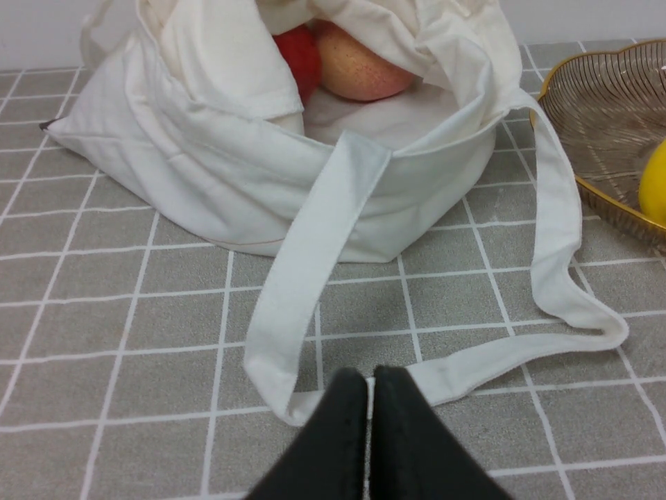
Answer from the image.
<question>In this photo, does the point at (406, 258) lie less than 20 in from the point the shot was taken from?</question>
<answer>Yep</answer>
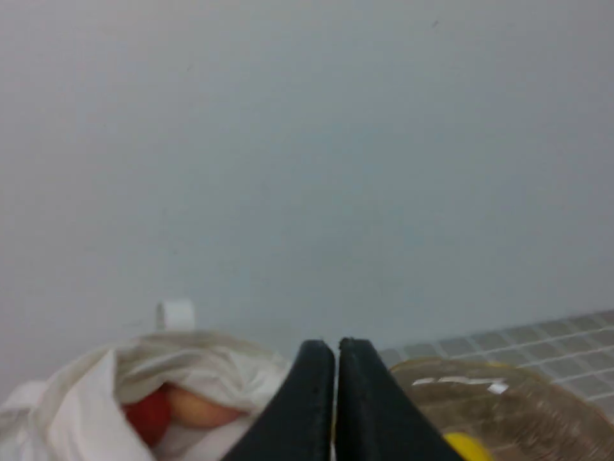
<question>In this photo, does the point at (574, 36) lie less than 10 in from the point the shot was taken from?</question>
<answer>Nope</answer>
